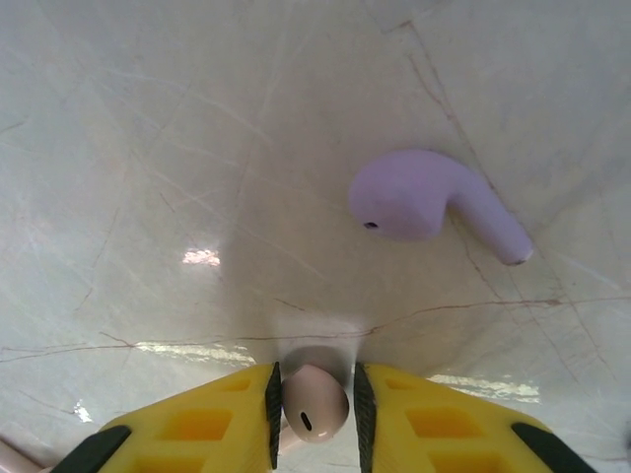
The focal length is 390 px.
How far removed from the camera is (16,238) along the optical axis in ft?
0.276

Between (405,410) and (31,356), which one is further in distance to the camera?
(31,356)

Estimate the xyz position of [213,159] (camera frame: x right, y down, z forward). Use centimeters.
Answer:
(-1.8, -1.4, 7.0)

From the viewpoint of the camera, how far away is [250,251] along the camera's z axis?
0.257 ft

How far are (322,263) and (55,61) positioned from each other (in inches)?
2.31

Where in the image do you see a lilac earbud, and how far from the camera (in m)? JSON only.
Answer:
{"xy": [424, 202], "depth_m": 0.058}

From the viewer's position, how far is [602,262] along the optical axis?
0.229 ft

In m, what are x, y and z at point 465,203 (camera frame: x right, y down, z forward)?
(0.025, -0.006, 0.063)

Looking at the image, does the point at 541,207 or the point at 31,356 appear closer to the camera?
the point at 541,207

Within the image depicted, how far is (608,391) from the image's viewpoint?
0.084 metres

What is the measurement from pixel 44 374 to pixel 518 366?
0.398ft

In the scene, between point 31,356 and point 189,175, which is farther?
point 31,356

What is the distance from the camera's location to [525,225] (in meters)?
0.068

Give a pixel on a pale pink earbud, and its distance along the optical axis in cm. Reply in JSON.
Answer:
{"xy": [314, 402], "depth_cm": 8.5}

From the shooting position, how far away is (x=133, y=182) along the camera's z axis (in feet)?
0.243

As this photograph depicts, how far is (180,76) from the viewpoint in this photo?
6.3 centimetres

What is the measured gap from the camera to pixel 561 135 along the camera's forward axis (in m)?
0.060

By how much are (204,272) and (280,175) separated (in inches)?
1.11

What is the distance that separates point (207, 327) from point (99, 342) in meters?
0.031
